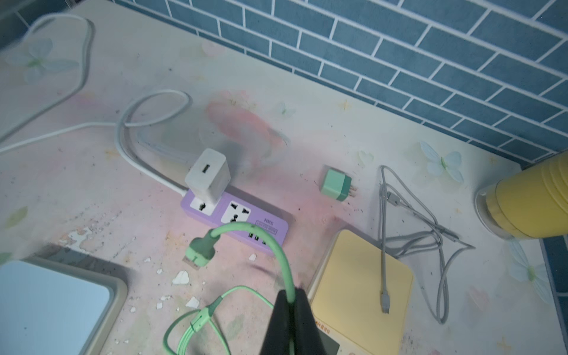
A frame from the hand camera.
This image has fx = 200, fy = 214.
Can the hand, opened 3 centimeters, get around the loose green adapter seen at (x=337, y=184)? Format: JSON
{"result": false}

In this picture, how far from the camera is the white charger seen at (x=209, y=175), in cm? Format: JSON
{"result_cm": 26.0}

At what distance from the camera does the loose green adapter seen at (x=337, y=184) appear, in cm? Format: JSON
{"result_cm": 36.2}

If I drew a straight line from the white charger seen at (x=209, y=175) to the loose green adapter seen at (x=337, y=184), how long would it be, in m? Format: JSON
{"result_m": 0.218}

